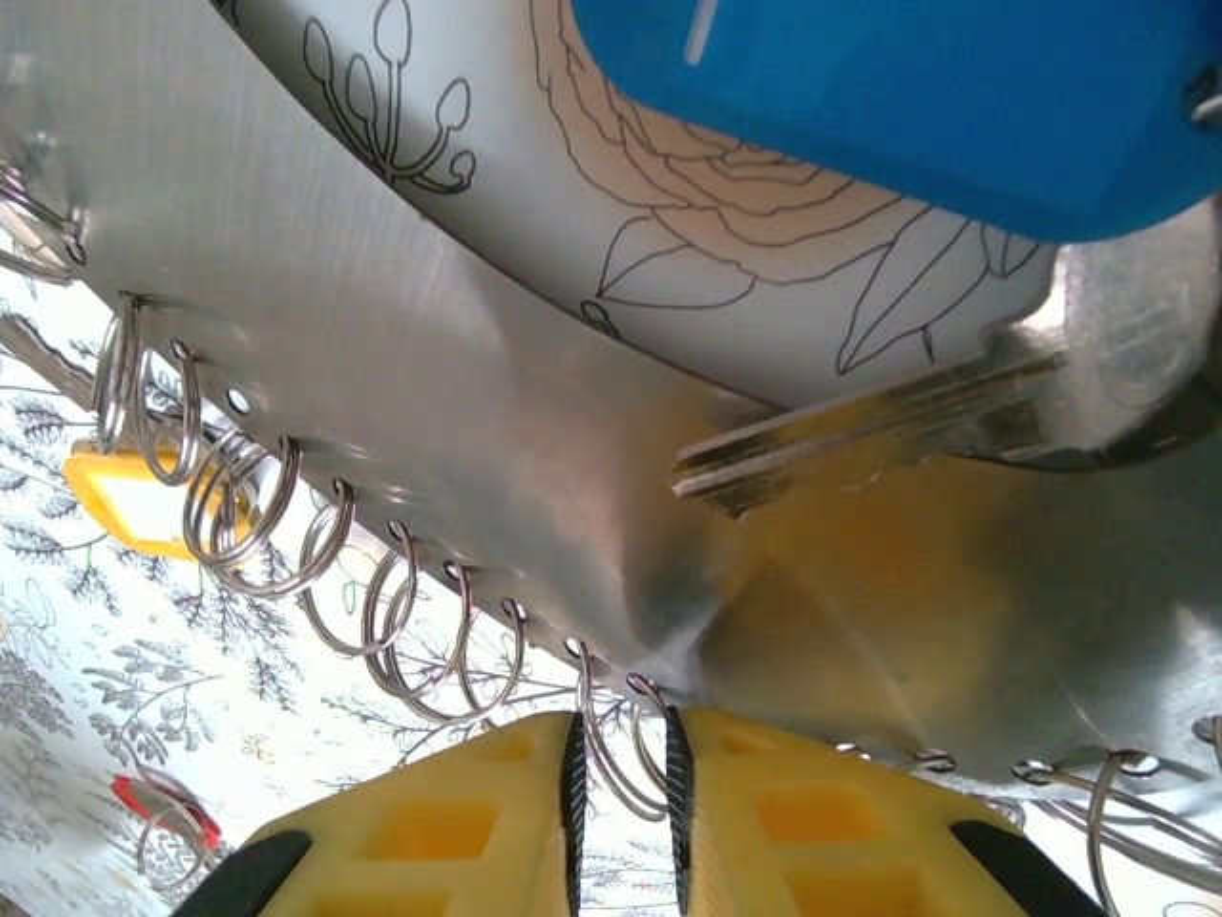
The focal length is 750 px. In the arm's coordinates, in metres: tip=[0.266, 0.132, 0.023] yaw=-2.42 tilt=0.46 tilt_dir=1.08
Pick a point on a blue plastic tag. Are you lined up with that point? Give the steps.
Blue plastic tag: at (1028, 115)
Going straight down, the gripper lands at: (653, 688)
Offset right in the image: about 0.027 m
Offset up in the image: about 0.073 m
Image right, in the arm's axes = (cos(yaw), sin(yaw)) = (cos(-2.42), sin(-2.42)) = (-0.751, -0.661)
Image up, in the arm's axes = (-sin(yaw), cos(yaw)) = (0.661, -0.751)
Move = offset right * image right + offset up * image up = 0.027 * (-0.751, -0.661) + 0.073 * (0.661, -0.751) = (0.028, -0.073) m
New position = tip + move = (0.266, 0.132) + (0.028, -0.073) = (0.294, 0.059) m
Distance to move = sqrt(0.028^2 + (-0.073)^2) = 0.078 m
Lined up (within 0.02 m)? 0.078 >= 0.02, so no
